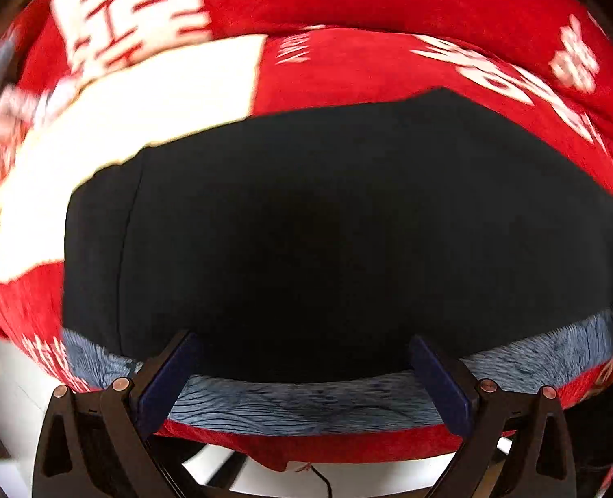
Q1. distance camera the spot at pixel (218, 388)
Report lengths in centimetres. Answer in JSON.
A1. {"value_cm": 10.9}

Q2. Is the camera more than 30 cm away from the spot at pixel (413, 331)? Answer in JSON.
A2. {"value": false}

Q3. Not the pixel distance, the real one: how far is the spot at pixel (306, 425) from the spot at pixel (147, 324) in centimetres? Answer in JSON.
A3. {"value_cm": 10.3}

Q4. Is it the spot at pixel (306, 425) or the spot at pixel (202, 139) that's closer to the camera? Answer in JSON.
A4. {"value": "spot at pixel (306, 425)"}

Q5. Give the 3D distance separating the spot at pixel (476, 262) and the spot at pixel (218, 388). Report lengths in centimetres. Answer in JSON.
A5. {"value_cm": 15.3}

